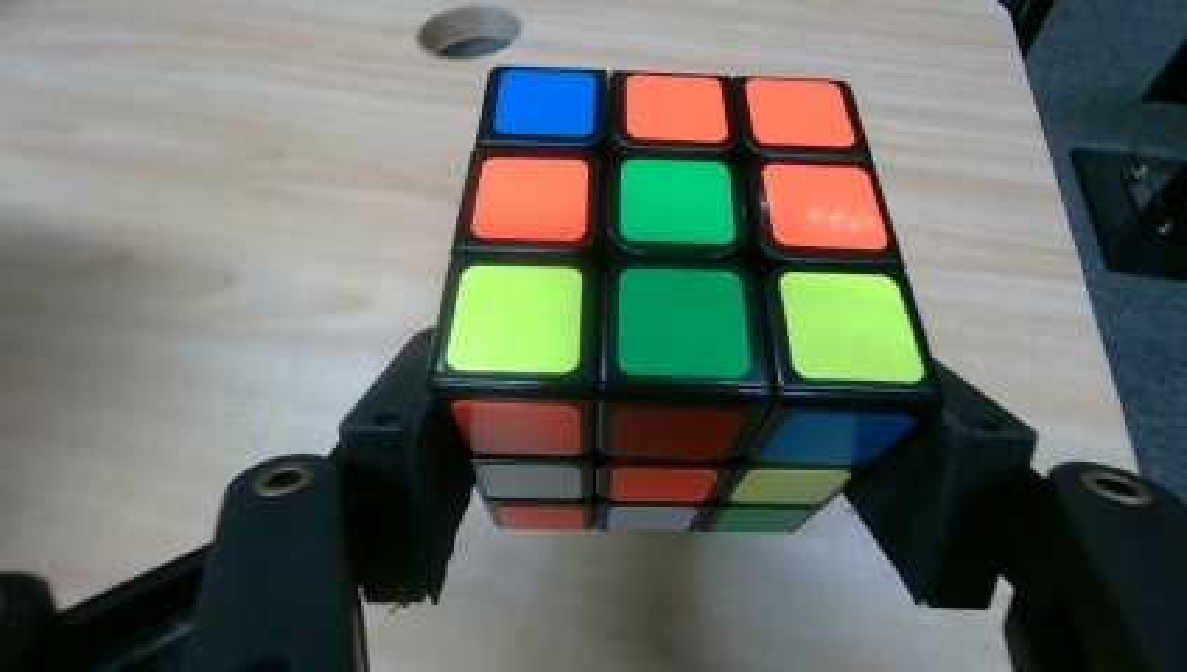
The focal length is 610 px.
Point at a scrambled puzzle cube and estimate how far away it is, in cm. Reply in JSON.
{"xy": [681, 359], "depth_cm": 6.5}
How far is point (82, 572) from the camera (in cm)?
15.1
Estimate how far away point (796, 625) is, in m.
0.139
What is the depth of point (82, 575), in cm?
15.1
